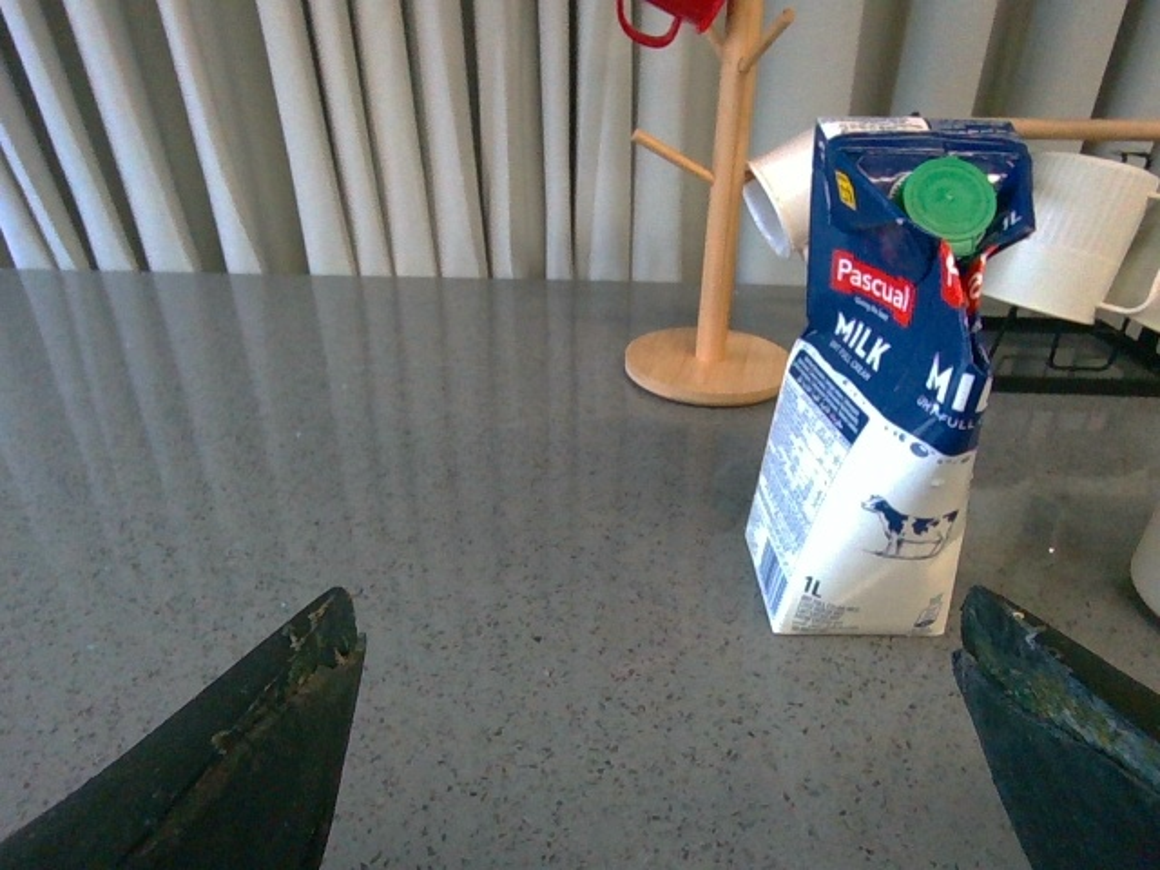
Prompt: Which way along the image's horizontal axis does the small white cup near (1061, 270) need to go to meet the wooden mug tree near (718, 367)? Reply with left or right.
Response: Left

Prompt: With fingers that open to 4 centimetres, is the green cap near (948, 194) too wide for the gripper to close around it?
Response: No

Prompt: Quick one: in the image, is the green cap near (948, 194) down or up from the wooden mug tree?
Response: Up

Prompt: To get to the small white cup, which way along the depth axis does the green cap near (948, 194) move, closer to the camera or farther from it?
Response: Farther

